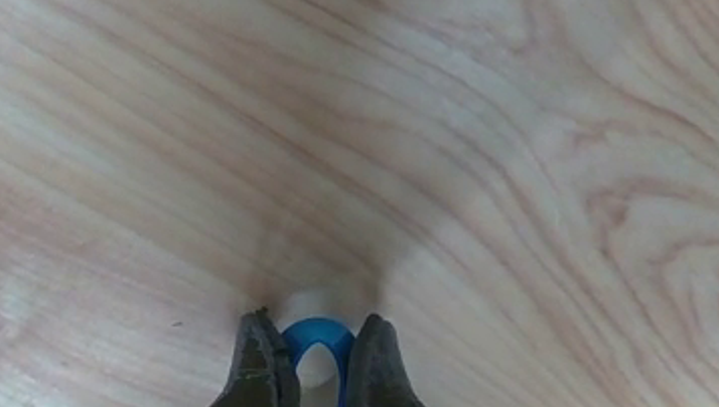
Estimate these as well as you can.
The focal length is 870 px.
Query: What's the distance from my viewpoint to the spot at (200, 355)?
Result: roughly 6.0 inches
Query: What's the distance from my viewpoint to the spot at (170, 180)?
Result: roughly 5.2 inches
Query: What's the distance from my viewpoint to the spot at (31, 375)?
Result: roughly 5.9 inches
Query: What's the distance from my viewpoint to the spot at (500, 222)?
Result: roughly 5.8 inches
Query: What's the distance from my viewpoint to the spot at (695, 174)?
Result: roughly 5.8 inches
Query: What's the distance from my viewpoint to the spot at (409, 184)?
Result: roughly 5.5 inches
